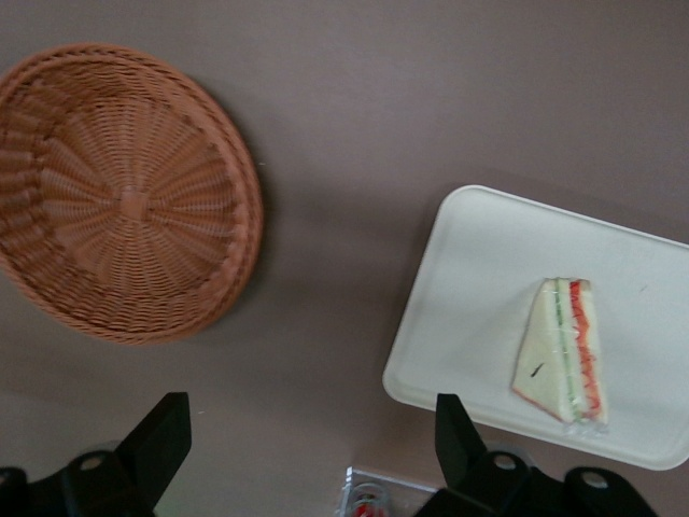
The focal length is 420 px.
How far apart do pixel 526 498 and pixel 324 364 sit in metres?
0.416

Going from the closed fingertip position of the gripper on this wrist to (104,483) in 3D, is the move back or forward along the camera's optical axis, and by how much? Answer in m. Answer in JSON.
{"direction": "back", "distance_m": 0.067}

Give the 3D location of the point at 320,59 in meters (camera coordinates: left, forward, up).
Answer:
(0.026, 0.403, 0.198)

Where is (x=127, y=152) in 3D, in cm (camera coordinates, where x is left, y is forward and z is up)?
(22.7, 42.9, 11.5)

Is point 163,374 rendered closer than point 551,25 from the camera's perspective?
No

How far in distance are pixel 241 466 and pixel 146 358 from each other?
0.631 feet

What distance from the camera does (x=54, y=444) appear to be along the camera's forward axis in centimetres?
56.4

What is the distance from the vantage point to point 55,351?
1.709 ft

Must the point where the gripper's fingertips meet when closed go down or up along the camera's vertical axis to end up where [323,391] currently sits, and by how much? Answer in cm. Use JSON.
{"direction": "down", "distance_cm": 10.4}

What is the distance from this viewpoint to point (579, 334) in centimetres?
41.3

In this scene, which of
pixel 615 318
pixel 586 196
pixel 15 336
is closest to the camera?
pixel 586 196

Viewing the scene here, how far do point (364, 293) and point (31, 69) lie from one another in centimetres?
37.8

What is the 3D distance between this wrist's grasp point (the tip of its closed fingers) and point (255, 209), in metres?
0.270

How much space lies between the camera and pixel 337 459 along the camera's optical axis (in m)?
0.541

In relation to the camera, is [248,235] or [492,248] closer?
[248,235]

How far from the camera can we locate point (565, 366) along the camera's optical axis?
0.400 metres

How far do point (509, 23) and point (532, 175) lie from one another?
0.469 feet

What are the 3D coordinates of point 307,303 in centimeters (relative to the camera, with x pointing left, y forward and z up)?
(4.6, 47.9, -4.5)

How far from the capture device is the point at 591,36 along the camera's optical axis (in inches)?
15.08

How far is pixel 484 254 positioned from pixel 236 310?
0.287m

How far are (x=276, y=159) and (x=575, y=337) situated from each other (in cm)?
35.1

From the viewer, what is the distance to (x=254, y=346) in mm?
500

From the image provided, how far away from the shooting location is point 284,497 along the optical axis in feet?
1.855

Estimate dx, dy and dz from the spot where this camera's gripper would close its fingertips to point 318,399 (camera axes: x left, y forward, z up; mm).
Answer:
(24, 353, -115)

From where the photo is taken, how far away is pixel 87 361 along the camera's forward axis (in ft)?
1.713

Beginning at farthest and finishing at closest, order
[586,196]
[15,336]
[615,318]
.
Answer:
[15,336], [615,318], [586,196]

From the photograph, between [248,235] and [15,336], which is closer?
[248,235]
